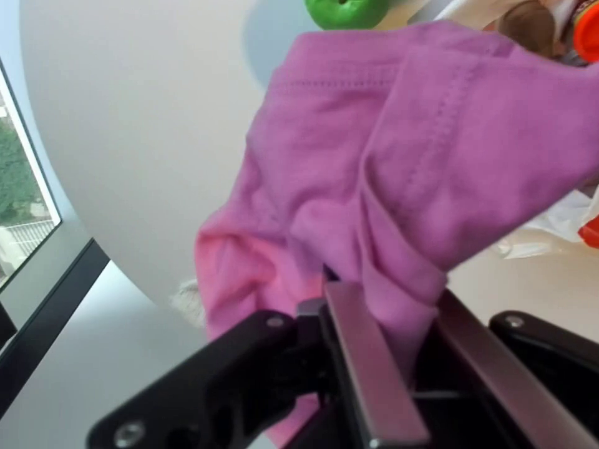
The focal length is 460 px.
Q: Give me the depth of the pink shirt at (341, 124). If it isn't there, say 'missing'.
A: 13.8 cm
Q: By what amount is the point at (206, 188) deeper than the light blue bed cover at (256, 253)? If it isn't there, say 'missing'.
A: missing
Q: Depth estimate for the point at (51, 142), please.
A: 63.1 cm
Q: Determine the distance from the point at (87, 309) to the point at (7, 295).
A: 26.4 cm
